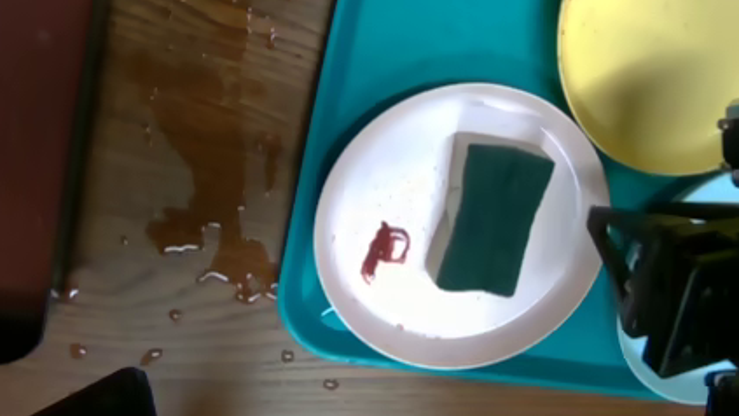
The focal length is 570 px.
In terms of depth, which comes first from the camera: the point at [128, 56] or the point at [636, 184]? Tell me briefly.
Looks like the point at [128, 56].

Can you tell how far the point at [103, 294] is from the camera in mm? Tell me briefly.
359mm.

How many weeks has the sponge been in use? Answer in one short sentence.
I can't tell from the photo how long the sponge has been in use.

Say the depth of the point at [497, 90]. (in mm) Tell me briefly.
Roughly 328mm from the viewpoint.

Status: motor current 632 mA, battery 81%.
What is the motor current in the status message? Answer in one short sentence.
The motor current is 632 mA.

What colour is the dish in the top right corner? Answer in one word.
Yellow

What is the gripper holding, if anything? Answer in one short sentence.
The gripper doesn't appear to be holding anything.

